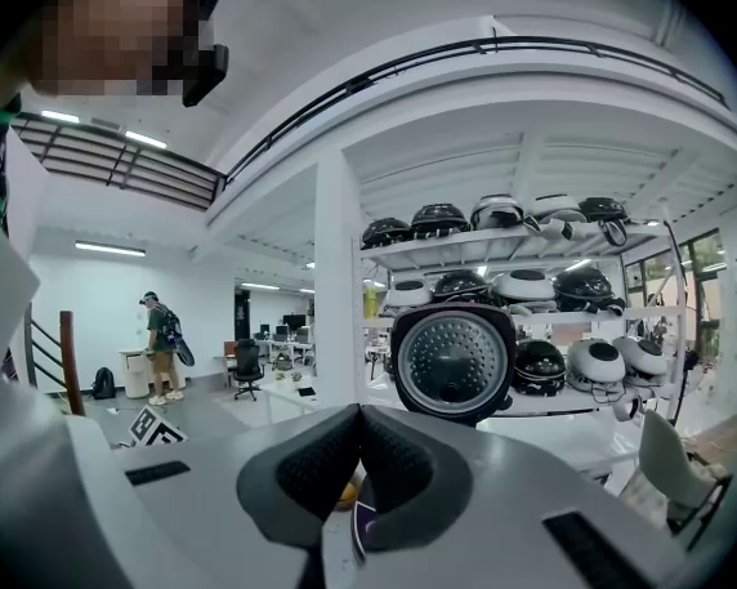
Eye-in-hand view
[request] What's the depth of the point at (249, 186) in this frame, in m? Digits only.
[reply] 1.803
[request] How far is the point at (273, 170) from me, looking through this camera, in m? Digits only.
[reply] 1.595
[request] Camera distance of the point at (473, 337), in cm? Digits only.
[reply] 37.2
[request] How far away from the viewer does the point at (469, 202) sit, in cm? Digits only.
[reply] 230.2
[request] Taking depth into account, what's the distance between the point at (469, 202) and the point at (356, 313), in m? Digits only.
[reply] 2.232
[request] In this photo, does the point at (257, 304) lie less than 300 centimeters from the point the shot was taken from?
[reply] no
